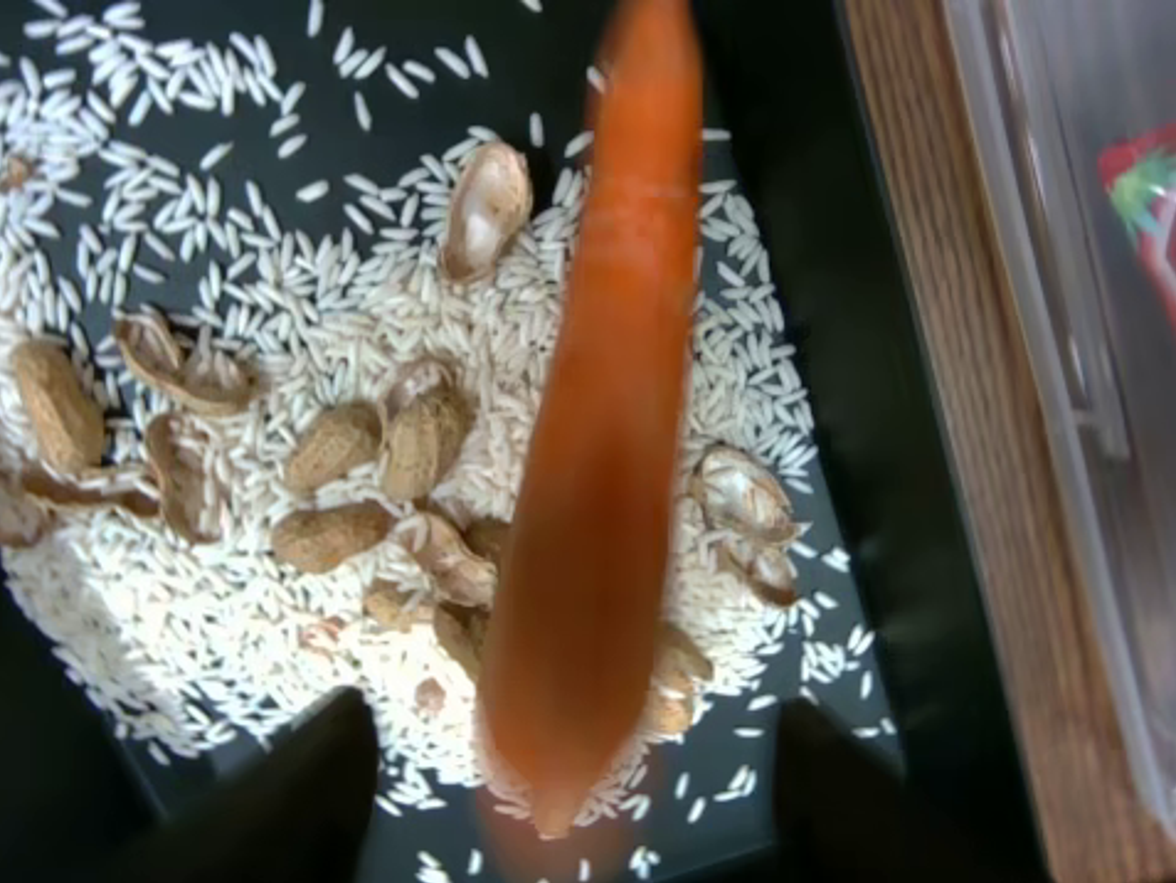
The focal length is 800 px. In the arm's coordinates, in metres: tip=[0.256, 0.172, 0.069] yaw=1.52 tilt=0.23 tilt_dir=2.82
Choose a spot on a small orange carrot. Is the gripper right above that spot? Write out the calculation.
Small orange carrot: at (637, 233)
Going straight down, the gripper lands at: (551, 531)
Error right in the image ~ 0.015 m
Error up in the image ~ 0.059 m
Image right, in the arm's axes = (cos(yaw), sin(yaw)) = (cos(1.52), sin(1.52)) = (0.051, 0.999)
Image up, in the arm's axes = (-sin(yaw), cos(yaw)) = (-0.999, 0.051)
Move = error right * image right + error up * image up = 0.015 * (0.051, 0.999) + 0.059 * (-0.999, 0.051) = (-0.058, 0.018) m
Goal = tip + move = (0.256, 0.172) + (-0.058, 0.018) = (0.198, 0.190) m
Length of the move = sqrt((-0.058)**2 + 0.018**2) = 0.061 m
Lined up (within 0.02 m)? 0.061 >= 0.02, so no
